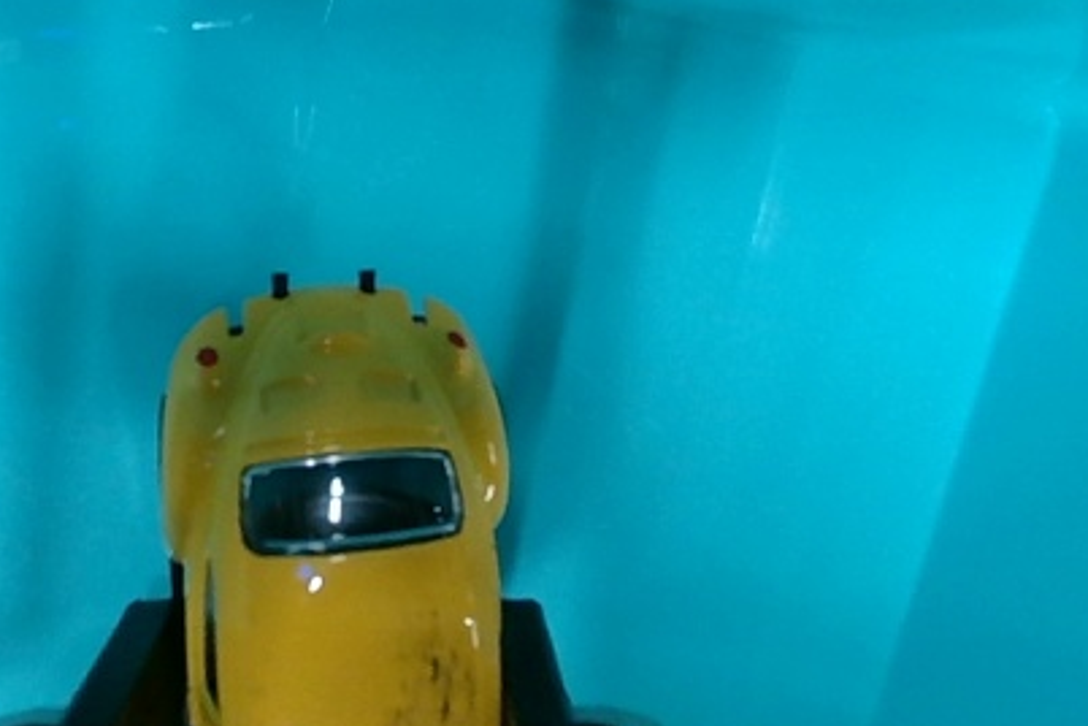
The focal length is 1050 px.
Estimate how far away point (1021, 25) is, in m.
0.135
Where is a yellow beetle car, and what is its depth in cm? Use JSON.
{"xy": [331, 423], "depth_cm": 12.7}
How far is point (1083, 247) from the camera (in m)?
0.193
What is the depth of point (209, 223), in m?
0.162
